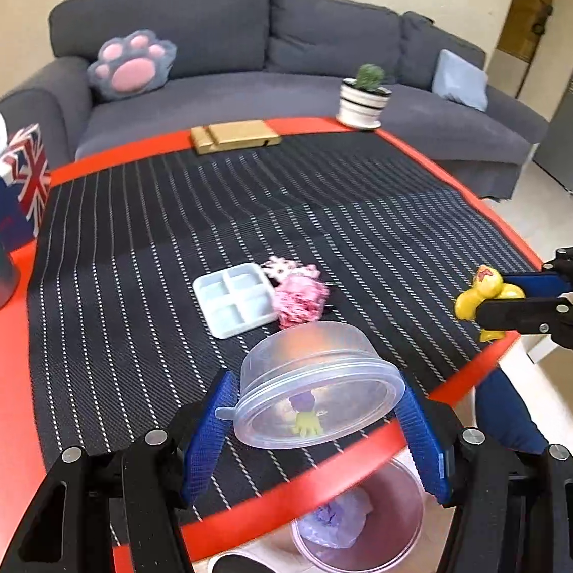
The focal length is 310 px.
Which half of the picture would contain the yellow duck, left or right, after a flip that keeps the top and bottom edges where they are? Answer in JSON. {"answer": "left"}
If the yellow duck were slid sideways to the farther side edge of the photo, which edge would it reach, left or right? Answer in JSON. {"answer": "left"}
